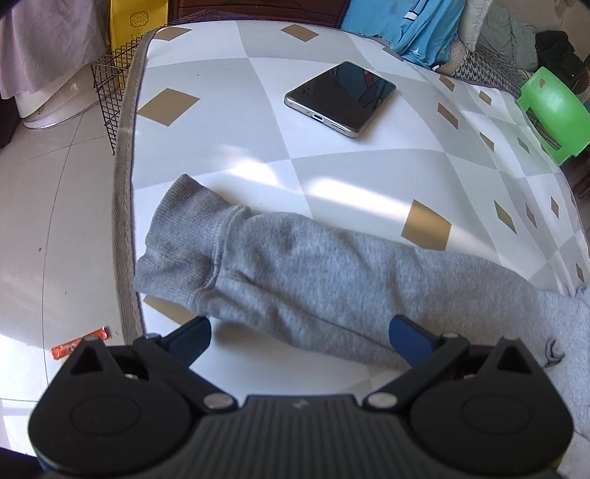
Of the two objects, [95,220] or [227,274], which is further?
[95,220]

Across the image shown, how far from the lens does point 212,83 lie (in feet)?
0.796

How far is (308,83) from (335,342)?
0.243 meters

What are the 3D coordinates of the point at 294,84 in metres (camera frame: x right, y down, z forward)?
(-0.002, -0.169, 0.269)

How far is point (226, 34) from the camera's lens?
0.293 metres

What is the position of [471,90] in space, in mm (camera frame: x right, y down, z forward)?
(459, -401, 543)

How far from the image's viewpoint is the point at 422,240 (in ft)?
0.680

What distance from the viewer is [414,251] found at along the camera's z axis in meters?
0.190

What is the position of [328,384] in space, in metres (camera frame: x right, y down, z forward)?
(0.020, 0.088, 0.152)

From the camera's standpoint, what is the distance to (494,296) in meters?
0.198

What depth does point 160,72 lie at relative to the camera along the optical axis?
0.785 feet

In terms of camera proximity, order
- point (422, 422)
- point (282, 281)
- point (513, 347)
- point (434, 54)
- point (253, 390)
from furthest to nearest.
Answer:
point (434, 54) > point (282, 281) > point (253, 390) > point (513, 347) > point (422, 422)

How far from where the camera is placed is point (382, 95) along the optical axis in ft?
0.928

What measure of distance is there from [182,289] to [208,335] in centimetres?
3.5

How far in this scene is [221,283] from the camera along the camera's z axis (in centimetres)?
15.4

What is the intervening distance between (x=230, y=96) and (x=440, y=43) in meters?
0.520

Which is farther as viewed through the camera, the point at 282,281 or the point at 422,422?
the point at 282,281

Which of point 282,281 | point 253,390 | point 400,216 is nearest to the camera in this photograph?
point 253,390

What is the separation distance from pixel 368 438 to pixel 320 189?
0.611 feet

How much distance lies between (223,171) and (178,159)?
40mm

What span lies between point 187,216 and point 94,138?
0.650 m

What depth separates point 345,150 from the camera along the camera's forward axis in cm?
23.3

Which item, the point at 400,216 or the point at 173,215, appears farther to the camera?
the point at 400,216
